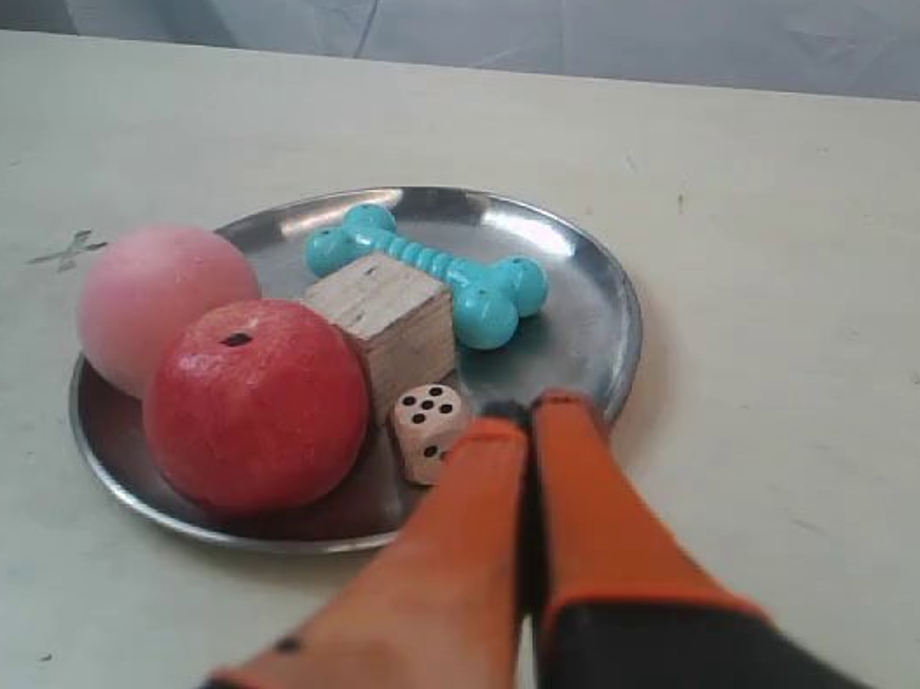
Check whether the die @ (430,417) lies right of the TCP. No
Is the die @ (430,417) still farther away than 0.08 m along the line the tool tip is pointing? Yes
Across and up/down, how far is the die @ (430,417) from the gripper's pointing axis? 0.039 m left, 0.112 m down
